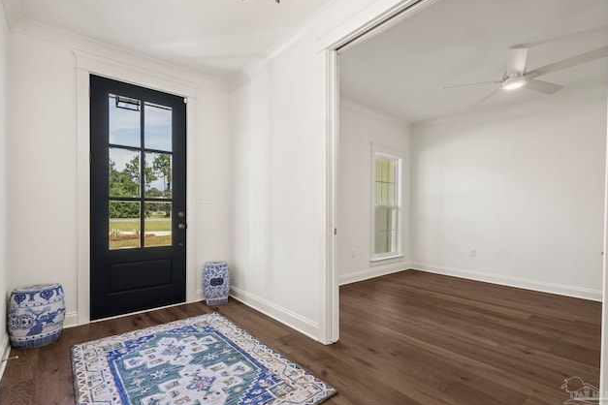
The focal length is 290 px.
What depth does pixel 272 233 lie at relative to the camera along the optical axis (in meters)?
3.11

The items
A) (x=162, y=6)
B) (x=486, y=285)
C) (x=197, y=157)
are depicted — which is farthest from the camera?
(x=486, y=285)

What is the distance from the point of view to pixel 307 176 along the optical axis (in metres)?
2.68

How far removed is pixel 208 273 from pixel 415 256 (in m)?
3.94

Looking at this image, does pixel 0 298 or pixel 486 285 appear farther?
pixel 486 285

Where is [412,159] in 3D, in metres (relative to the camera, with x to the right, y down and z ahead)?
(2.11, -0.84, 5.70)

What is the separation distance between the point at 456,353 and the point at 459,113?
4.06 meters

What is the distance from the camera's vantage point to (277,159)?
3.04 metres

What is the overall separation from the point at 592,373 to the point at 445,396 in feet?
3.88

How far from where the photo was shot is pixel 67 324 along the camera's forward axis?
275cm

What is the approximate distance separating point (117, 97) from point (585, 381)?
15.1ft

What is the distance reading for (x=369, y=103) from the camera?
15.2 ft

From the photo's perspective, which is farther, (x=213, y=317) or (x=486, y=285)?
(x=486, y=285)

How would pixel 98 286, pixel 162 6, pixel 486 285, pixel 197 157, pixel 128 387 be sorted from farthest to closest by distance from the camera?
pixel 486 285 → pixel 197 157 → pixel 98 286 → pixel 162 6 → pixel 128 387

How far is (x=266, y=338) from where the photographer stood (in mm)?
2523

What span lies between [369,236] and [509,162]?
7.86ft

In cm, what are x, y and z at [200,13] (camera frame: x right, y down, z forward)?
(-88, -160, 248)

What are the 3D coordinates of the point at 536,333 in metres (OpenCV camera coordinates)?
(2.16, 1.22, 2.71)

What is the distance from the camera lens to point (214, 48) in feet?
10.0

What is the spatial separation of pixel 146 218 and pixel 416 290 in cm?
361

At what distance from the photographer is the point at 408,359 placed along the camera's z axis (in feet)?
7.22

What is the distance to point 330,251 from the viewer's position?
247 centimetres

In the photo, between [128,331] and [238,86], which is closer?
[128,331]
